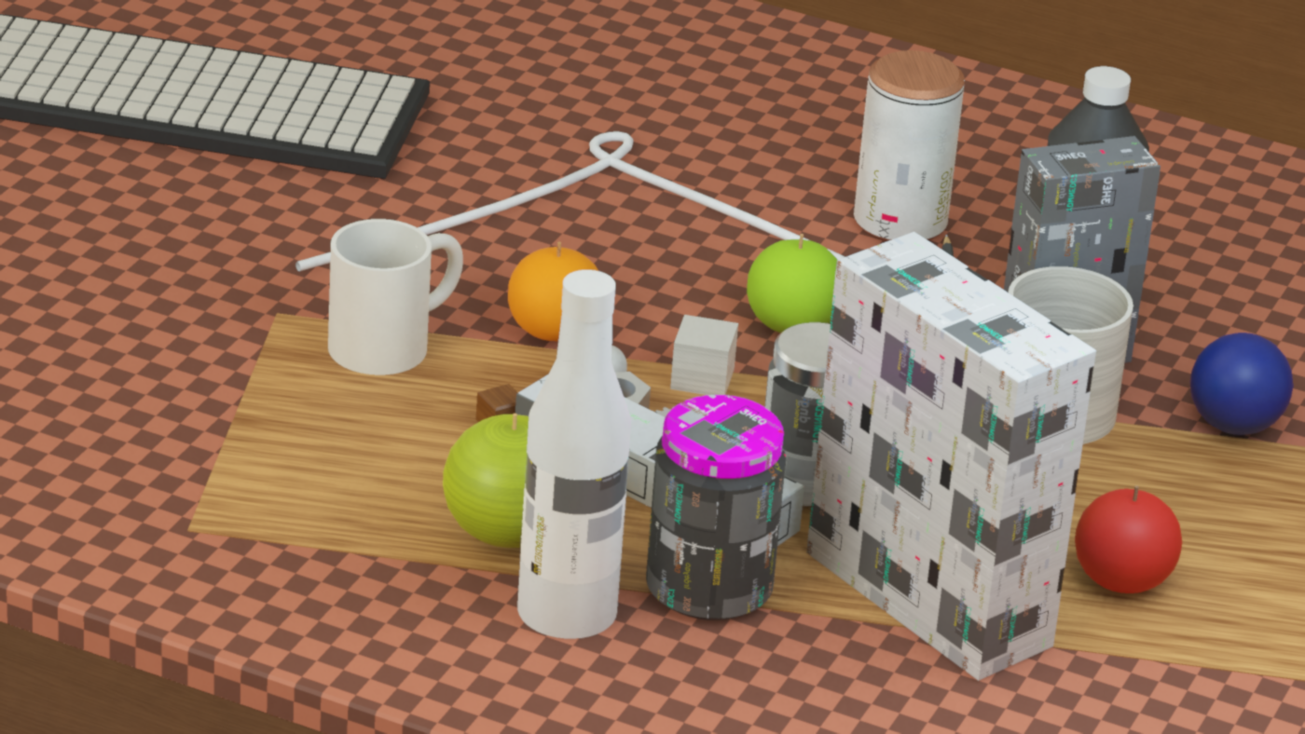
camera-to-point (677, 30) distance (m) ... 3.2
distance the box at pixel (948, 453) to the bottle at pixel (576, 473) (m) ... 0.2
range to point (784, 325) (m) ... 2.8
true distance the can at pixel (909, 145) to point (1302, 265) (m) ... 0.3
which nearer the can at pixel (909, 145) or the bottle at pixel (576, 473) ... bottle
point (849, 241) vs point (586, 604) depth delta (m) ... 0.4
